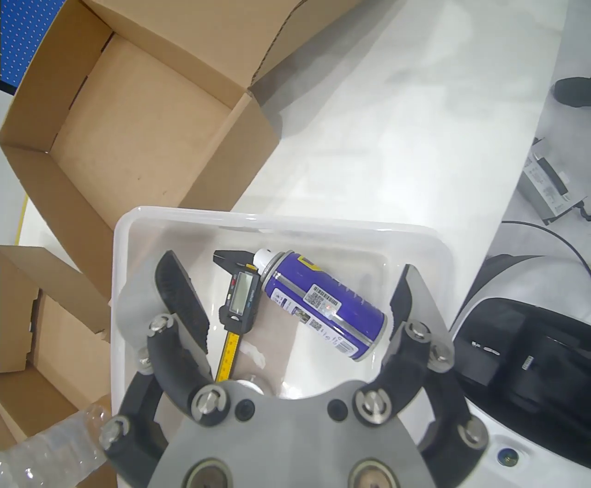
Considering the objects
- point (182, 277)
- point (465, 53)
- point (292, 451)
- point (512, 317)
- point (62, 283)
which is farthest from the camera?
point (512, 317)

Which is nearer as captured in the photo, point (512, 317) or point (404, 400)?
point (404, 400)

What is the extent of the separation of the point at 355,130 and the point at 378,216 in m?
0.082

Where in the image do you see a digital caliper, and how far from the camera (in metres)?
(239,300), 0.204 metres

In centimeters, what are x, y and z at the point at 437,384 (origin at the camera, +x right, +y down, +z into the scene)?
(5.1, 4.5, 7.4)

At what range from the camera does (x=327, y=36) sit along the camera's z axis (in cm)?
20.3

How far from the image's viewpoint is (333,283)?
0.166 meters

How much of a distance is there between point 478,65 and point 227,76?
0.692ft

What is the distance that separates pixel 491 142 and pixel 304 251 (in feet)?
0.595

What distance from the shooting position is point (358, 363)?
0.652ft

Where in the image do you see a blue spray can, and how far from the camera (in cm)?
(325, 307), 15.7 cm

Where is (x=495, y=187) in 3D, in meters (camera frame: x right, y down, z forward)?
(0.166, -0.055, 0.171)

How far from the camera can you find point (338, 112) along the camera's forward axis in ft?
0.663

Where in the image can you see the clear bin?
[281,221]

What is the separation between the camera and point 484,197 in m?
0.173

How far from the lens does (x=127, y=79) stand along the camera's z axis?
10.40 inches

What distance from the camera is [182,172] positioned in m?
0.243

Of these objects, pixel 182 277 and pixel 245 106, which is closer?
pixel 182 277

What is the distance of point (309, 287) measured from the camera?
0.531 ft

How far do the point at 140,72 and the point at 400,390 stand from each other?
0.401 metres
